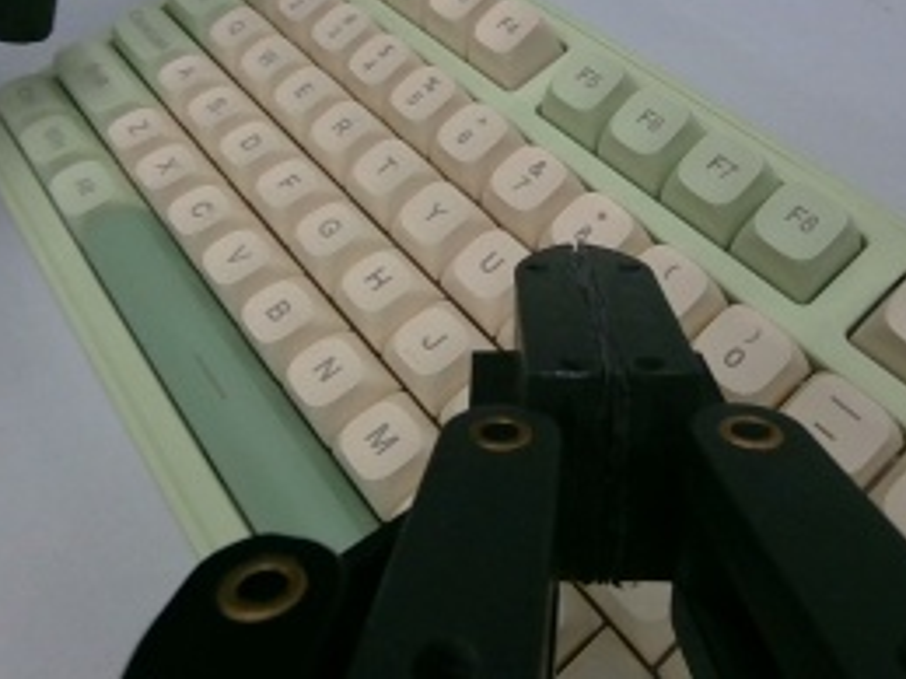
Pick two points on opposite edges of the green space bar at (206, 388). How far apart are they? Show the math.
Actual size ≈ 1.7 cm
Edges: (180, 408), (254, 355)
Size in the image = sqrt((254 - 180)^2 + (408 - 355)^2) = 91 px
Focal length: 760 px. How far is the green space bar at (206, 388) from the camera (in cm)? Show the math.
Distance = focal length * actual size / size in the image = 760 * 1.7 / 91 = 14.2 cm
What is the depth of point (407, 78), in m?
0.184
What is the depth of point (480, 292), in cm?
15.1
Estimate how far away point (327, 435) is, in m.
0.141
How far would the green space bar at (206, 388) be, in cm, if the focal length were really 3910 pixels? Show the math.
Distance = focal length * actual size / size in the image = 3910 * 1.7 / 91 = 73.0 cm
